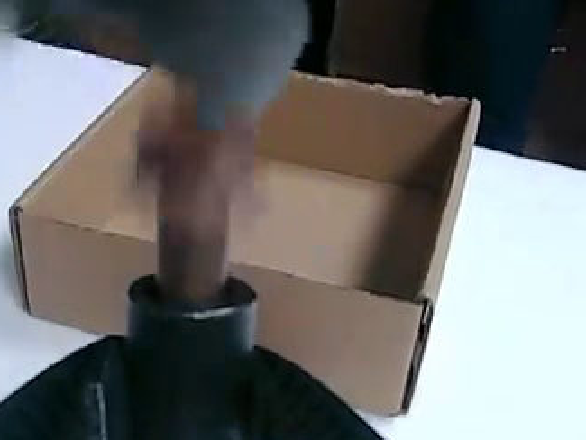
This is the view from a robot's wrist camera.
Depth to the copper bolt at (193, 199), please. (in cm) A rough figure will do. 12 cm.
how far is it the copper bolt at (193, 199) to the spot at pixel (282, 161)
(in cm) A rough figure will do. 31 cm.
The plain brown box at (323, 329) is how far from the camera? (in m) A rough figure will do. 0.27 m.
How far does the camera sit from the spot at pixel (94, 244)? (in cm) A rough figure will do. 29 cm.
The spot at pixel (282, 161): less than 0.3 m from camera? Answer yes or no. No.
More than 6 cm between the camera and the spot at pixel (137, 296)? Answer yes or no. Yes.
